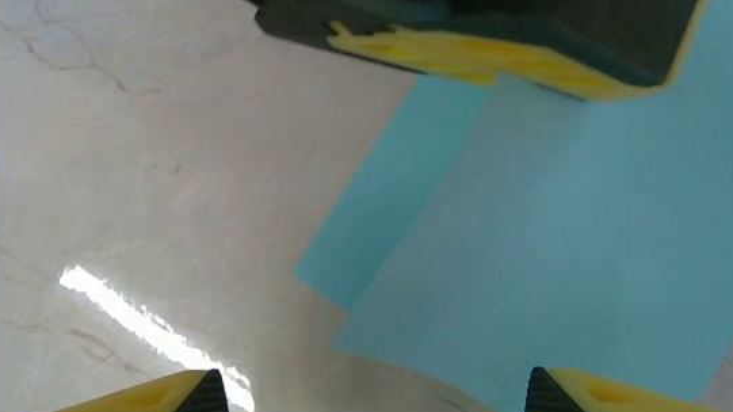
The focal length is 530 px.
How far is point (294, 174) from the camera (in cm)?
14.0
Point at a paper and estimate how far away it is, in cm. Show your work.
Position in the image: (420, 142)
Endpoints: (363, 163), (423, 203)
Apparent size = sqrt((423 - 363)**2 + (203 - 163)**2) = 72 px
True size ~ 1.9 cm
Depth = focal length * true size / apparent size = 530 * 1.9 / 72 = 14.0 cm
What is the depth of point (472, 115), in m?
0.138
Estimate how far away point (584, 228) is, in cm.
13.4
